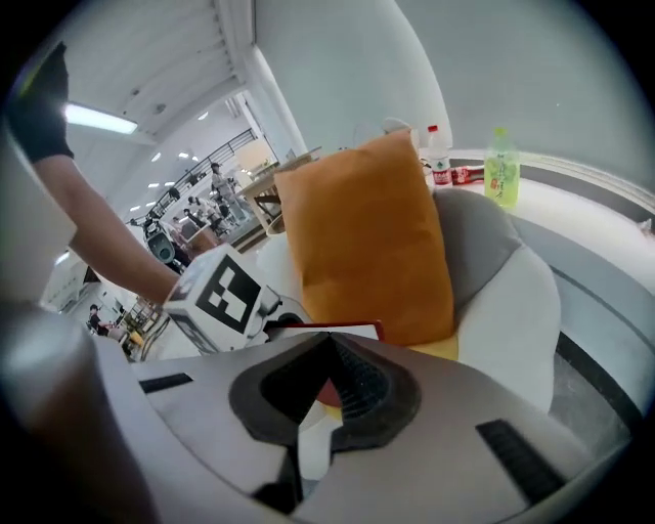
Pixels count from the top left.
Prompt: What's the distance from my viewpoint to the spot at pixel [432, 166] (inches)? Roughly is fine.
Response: 16

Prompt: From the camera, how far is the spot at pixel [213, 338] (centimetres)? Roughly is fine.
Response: 9

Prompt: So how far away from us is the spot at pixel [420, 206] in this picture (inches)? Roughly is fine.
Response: 11

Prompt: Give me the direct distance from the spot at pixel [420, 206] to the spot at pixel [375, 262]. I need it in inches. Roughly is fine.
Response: 6

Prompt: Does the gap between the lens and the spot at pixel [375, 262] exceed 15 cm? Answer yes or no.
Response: yes

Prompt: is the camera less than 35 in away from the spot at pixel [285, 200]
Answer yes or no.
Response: yes

